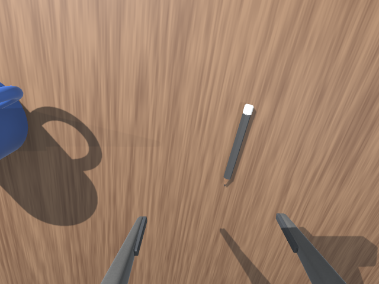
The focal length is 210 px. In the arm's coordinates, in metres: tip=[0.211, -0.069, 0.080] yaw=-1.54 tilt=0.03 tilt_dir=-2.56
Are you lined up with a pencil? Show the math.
Pencil: pixel (238, 142)
Where the gripper would land: (201, 152)
Gap right in the picture ≈ 0.036 m
Gap up in the picture ≈ 0.014 m
Picture right, in the arm's axes = (cos(yaw), sin(yaw)) = (cos(-1.54), sin(-1.54)) = (0.031, -1.000)
Picture up, in the arm's axes = (-sin(yaw), cos(yaw)) = (1.000, 0.031)
Move = gap right × picture right + gap up × picture up = 0.036 × (0.031, -1.000) + 0.014 × (1.000, 0.031) = (0.015, -0.036) m
New position = tip + move = (0.211, -0.069) + (0.015, -0.036) = (0.226, -0.105) m
Length of the move = √(0.015² + (-0.036)²) = 0.039 m
Lined up (within 0.02 m)? 0.039 ≥ 0.02, so no
